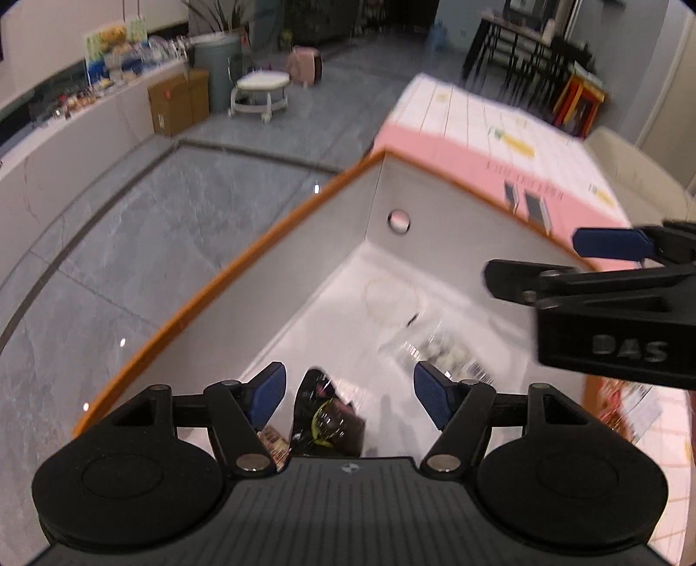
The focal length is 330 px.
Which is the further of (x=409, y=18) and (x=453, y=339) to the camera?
(x=409, y=18)

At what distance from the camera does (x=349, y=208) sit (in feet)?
0.838

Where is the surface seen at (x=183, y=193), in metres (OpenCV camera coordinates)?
(-0.563, -0.332, 0.960)

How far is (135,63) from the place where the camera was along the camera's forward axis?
3.038ft

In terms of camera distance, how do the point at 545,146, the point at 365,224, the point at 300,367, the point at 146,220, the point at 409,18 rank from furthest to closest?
1. the point at 409,18
2. the point at 146,220
3. the point at 545,146
4. the point at 365,224
5. the point at 300,367

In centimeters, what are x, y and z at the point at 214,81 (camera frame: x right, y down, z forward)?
(-64.3, -99.3, 119.9)

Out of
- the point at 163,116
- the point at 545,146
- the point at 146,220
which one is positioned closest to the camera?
the point at 545,146

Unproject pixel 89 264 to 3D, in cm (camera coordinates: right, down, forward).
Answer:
(-78.1, -7.9, 73.8)

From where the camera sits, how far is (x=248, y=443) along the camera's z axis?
0.067m

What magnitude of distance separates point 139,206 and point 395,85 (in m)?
1.805

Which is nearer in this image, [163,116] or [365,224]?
[365,224]

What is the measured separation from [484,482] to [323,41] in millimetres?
3536

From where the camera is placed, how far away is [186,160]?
1077 mm

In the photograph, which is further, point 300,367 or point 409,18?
point 409,18

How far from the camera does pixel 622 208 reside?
576 millimetres

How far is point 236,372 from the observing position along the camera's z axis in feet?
0.731

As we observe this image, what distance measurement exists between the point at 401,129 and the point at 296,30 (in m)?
2.630

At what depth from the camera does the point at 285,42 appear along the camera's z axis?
2193 mm

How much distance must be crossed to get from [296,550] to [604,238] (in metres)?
0.192

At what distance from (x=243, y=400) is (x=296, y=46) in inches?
124.96

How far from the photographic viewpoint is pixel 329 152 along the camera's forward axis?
1.201 metres

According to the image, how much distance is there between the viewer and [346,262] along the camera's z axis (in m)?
0.324

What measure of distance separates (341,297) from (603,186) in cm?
78.6
